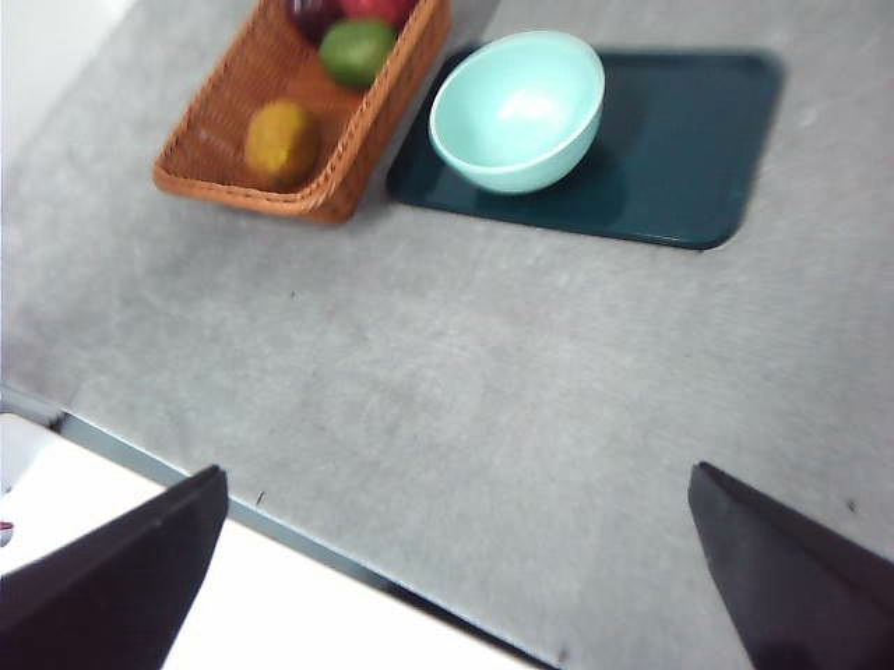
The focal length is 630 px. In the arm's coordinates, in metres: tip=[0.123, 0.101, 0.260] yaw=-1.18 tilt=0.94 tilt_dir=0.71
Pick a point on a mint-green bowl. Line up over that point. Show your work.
Mint-green bowl: at (517, 109)
Spot straight below the gripper: (644, 607)
Offset right in the picture ≈ -0.045 m
Offset up in the picture ≈ 0.346 m
Picture right, in the arm's axes = (cos(yaw), sin(yaw)) = (cos(-1.18), sin(-1.18)) = (0.381, -0.925)
Picture up, in the arm's axes = (-sin(yaw), cos(yaw)) = (0.925, 0.381)
Move = offset right × picture right + offset up × picture up = -0.045 × (0.381, -0.925) + 0.346 × (0.925, 0.381) = (0.303, 0.173) m
Goal = tip + move = (0.123, 0.101) + (0.303, 0.173) = (0.426, 0.274) m
Length of the move = √(0.303² + 0.173²) = 0.349 m
Lined up before moving (within 0.02 m)? 0.349 ≥ 0.02, so no
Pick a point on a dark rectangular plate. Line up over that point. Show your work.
Dark rectangular plate: at (685, 154)
Spot straight below the gripper: (644, 607)
Offset right in the picture ≈ 0.064 m
Offset up in the picture ≈ 0.278 m
Picture right, in the arm's axes = (cos(yaw), sin(yaw)) = (cos(-1.18), sin(-1.18)) = (0.381, -0.925)
Picture up, in the arm's axes = (-sin(yaw), cos(yaw)) = (0.925, 0.381)
Move = offset right × picture right + offset up × picture up = 0.064 × (0.381, -0.925) + 0.278 × (0.925, 0.381) = (0.282, 0.047) m
Goal = tip + move = (0.123, 0.101) + (0.282, 0.047) = (0.405, 0.148) m
Length of the move = √(0.282² + 0.047²) = 0.286 m
Lined up before moving (within 0.02 m)? 0.286 ≥ 0.02, so no
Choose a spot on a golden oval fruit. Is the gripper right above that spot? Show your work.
Golden oval fruit: at (280, 140)
Spot straight below the gripper: (644, 607)
Offset right in the picture ≈ -0.228 m
Offset up in the picture ≈ 0.340 m
Picture right, in the arm's axes = (cos(yaw), sin(yaw)) = (cos(-1.18), sin(-1.18)) = (0.381, -0.925)
Picture up, in the arm's axes = (-sin(yaw), cos(yaw)) = (0.925, 0.381)
Move = offset right × picture right + offset up × picture up = -0.228 × (0.381, -0.925) + 0.340 × (0.925, 0.381) = (0.228, 0.340) m
Goal = tip + move = (0.123, 0.101) + (0.228, 0.340) = (0.351, 0.441) m
Length of the move = √(0.228² + 0.340²) = 0.409 m
Lined up (within 0.02 m)? 0.409 ≥ 0.02, so no
